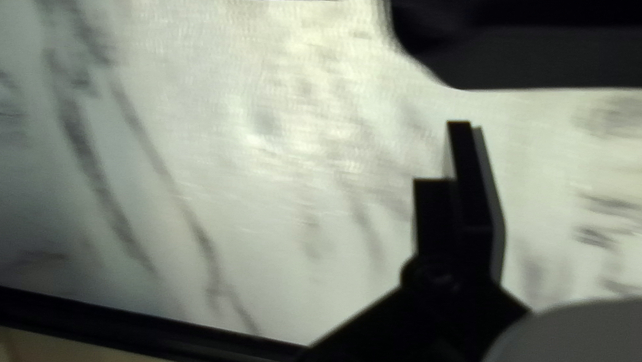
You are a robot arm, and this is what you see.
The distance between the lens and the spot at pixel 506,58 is 0.27 m.
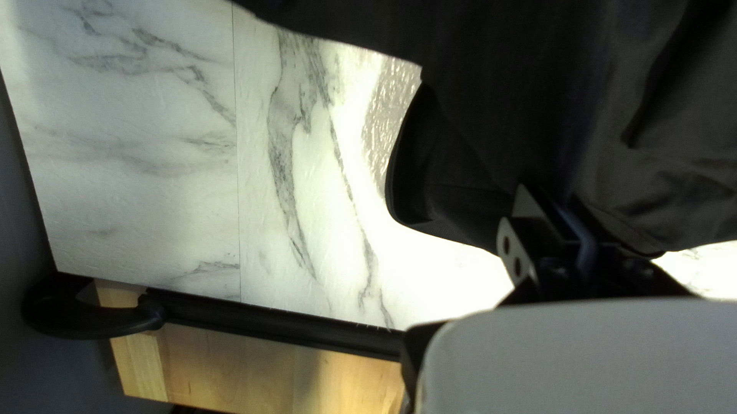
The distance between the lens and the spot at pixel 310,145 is 0.27 m.
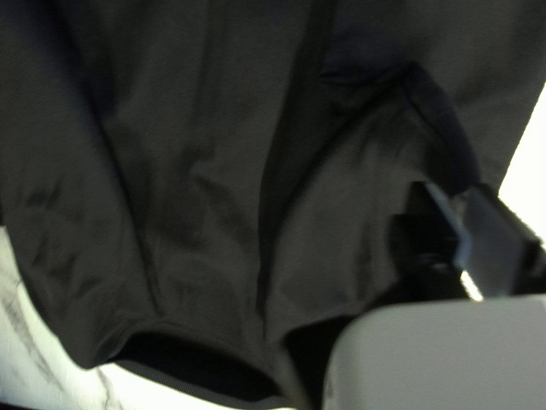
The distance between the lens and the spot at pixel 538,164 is 0.22 m.
